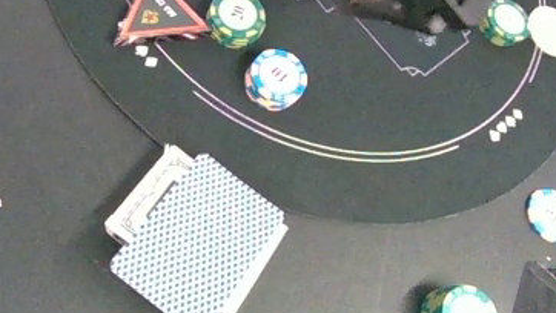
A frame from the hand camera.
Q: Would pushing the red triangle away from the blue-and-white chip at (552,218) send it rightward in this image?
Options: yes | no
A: no
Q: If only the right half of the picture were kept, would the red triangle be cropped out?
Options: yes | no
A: yes
